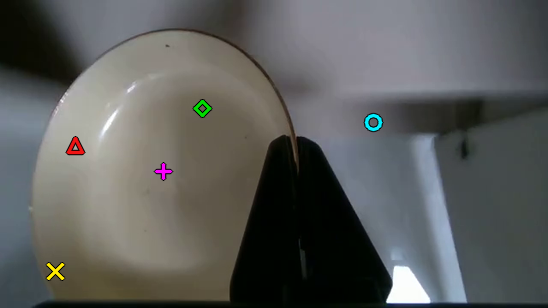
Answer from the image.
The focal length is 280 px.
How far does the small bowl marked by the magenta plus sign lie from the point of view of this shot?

16 cm

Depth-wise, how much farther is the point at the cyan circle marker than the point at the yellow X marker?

31 cm

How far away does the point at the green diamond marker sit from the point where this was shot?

15 cm

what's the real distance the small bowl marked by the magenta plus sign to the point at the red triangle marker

5 cm

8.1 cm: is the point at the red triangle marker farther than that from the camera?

Yes

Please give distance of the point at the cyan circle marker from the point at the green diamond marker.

36 cm

